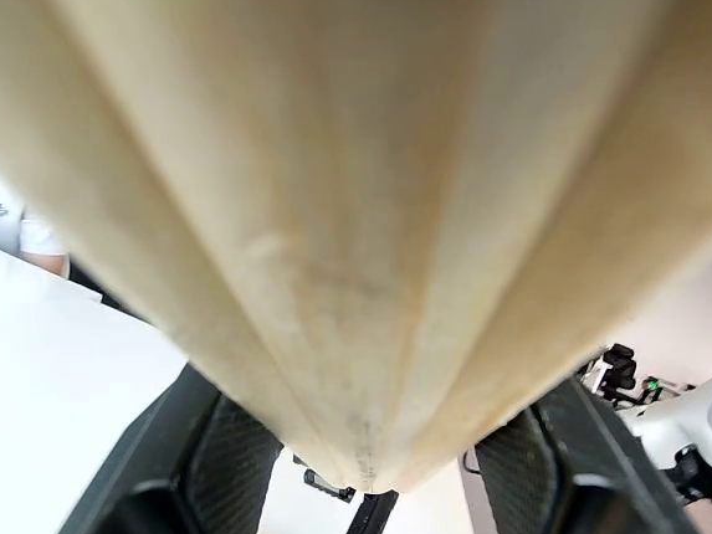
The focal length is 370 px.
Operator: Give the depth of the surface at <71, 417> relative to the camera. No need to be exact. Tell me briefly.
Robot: About 412 millimeters from the camera.
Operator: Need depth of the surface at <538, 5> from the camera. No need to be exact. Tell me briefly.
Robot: Estimated at 37 millimeters.
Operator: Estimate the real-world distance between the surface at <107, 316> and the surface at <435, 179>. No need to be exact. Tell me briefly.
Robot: About 783 millimeters.
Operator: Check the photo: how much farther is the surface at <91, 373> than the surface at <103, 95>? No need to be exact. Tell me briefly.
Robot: Roughly 462 millimeters.
